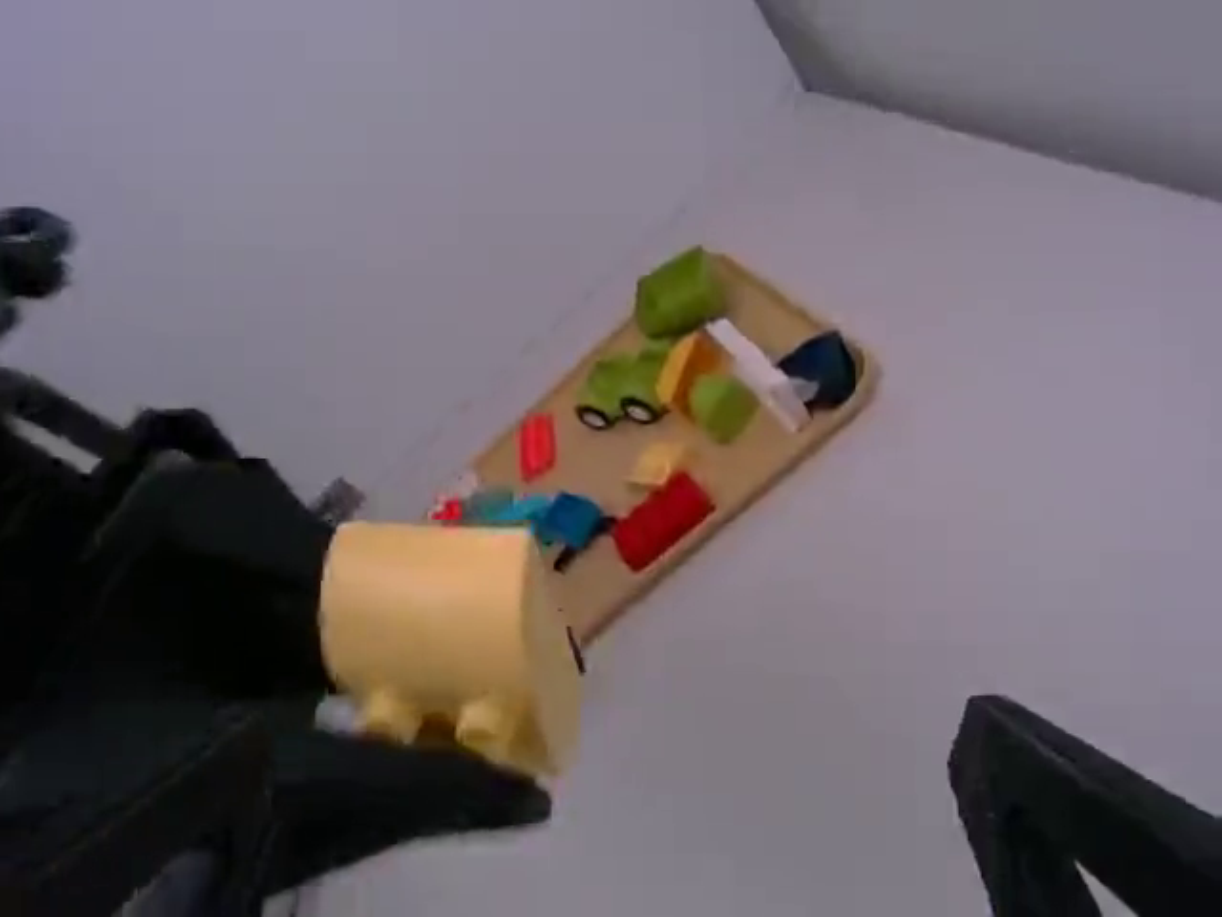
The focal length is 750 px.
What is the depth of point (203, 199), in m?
0.647
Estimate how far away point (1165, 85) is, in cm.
38.7
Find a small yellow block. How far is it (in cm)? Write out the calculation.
Location: (659, 459)
Edges: (636, 484), (676, 444)
Apparent span = sqrt((676 - 636)^2 + (484 - 444)^2) = 57 px
Actual span: about 3.8 cm
Depth = focal length * actual span / apparent span = 750 * 3.8 / 57 = 50.0 cm
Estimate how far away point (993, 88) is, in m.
0.514
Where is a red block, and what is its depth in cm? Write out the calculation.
Location: (676, 507)
Edges: (618, 555), (699, 488)
Apparent span = sqrt((699 - 618)^2 + (555 - 488)^2) = 105 px
Actual span: about 6.5 cm
Depth = focal length * actual span / apparent span = 750 * 6.5 / 105 = 46.4 cm
